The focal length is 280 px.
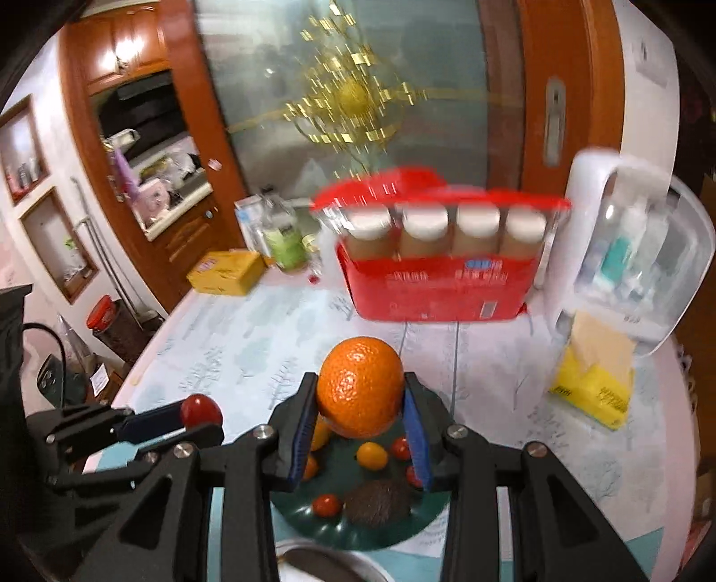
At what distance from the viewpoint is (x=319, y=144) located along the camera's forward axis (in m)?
0.473

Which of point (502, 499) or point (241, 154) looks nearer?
point (502, 499)

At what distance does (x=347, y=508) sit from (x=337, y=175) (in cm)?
56.8

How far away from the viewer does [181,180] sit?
121.6 cm

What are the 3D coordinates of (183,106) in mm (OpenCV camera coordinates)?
(-427, -488, 422)

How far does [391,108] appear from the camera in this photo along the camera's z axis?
379 millimetres

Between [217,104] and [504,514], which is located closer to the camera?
[504,514]

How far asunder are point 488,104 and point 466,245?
0.290 meters

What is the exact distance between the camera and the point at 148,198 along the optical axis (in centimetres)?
100.1

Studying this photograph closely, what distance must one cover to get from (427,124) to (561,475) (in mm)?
507

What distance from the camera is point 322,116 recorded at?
419mm

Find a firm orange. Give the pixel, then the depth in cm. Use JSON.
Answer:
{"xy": [360, 385], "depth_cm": 10.5}

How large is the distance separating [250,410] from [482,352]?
1.184ft

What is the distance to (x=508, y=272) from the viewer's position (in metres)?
0.317

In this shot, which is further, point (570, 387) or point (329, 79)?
point (329, 79)

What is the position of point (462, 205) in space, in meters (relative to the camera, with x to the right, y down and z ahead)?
(0.124, -0.123, 0.295)

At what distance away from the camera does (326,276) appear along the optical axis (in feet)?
1.792

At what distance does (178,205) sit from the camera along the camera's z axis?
3.851 feet
